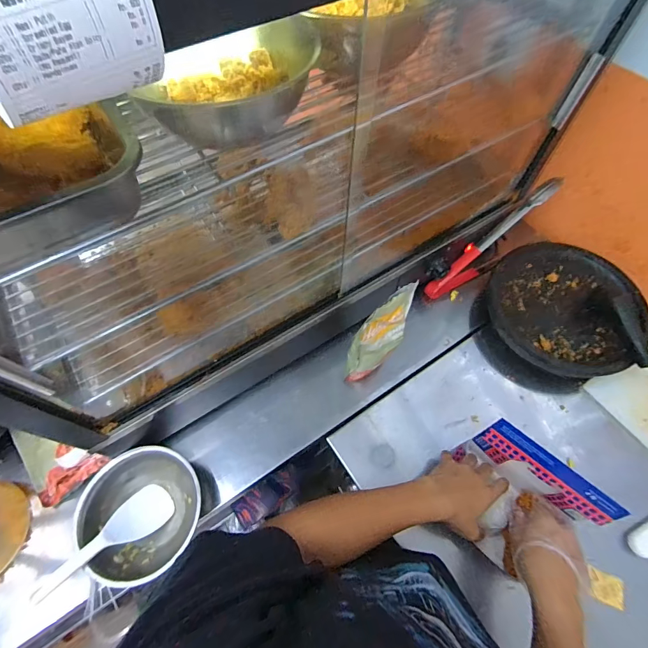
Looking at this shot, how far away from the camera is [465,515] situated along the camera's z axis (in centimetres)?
49.7

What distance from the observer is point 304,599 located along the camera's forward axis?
0.886ft

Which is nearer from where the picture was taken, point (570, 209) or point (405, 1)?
point (405, 1)

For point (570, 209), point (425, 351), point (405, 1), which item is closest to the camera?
point (405, 1)

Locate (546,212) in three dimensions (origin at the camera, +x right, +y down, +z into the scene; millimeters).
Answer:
(505, -252, 831)

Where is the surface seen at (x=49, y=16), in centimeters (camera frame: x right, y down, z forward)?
(-11.0, -12.3, 14.7)

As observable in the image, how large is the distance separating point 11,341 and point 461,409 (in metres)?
0.662

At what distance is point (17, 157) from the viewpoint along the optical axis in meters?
0.292

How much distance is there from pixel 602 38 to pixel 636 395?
56.3 cm

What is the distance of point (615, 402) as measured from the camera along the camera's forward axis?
65.6 cm

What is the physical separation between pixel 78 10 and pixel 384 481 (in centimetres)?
62.7

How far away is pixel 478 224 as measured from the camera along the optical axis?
729 millimetres

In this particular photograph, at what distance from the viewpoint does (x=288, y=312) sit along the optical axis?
62.0cm

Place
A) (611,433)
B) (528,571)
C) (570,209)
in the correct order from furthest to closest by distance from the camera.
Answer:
(570,209), (611,433), (528,571)

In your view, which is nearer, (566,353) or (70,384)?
(70,384)

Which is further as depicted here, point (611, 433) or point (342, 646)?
point (611, 433)

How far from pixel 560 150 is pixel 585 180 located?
0.079 meters

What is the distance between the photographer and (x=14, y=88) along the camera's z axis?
154 millimetres

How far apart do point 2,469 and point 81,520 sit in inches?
8.25

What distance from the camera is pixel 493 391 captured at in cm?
68.3

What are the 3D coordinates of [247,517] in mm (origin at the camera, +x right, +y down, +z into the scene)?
(-178, 449, 851)

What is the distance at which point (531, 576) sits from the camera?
437 mm

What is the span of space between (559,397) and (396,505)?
1.359ft
